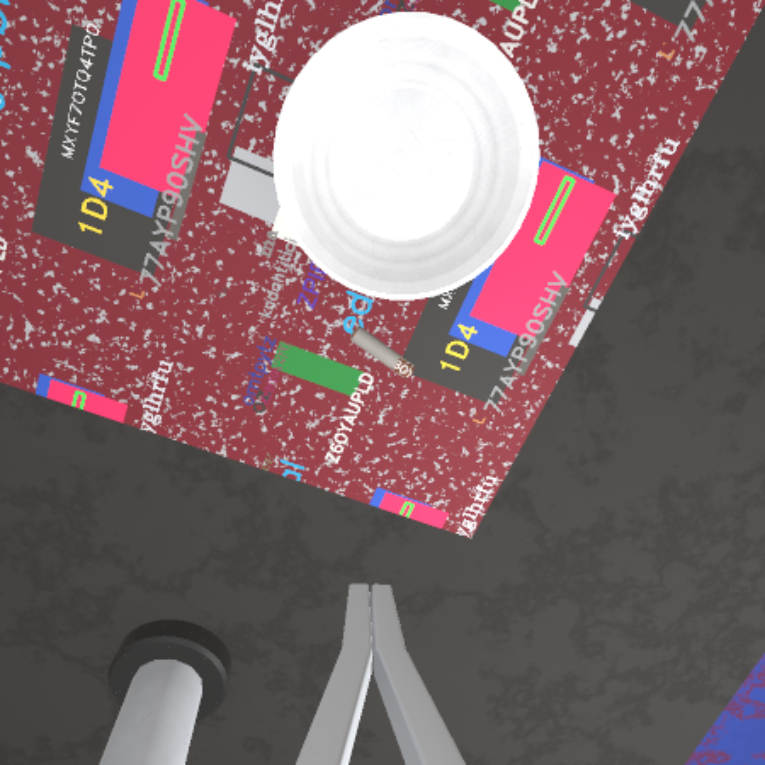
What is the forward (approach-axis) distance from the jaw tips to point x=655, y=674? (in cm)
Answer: Estimated 23.3 centimeters.
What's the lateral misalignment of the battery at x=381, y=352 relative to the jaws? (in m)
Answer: For the battery at x=381, y=352: 0.016 meters to the right.
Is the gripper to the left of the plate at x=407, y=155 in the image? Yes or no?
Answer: Yes
